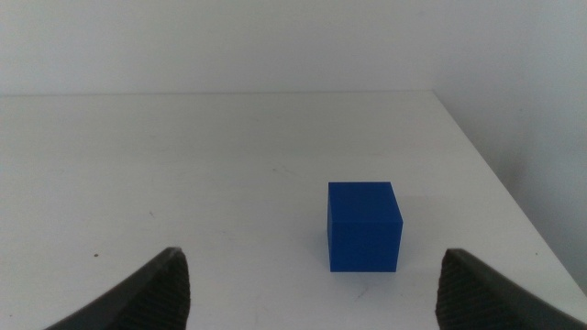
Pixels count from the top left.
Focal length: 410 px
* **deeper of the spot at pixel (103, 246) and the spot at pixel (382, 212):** The spot at pixel (103, 246).
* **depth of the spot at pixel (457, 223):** 37 centimeters.
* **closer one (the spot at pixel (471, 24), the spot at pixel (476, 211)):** The spot at pixel (476, 211).
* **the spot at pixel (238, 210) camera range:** 39 centimeters.
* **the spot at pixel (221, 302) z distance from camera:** 30 centimeters.
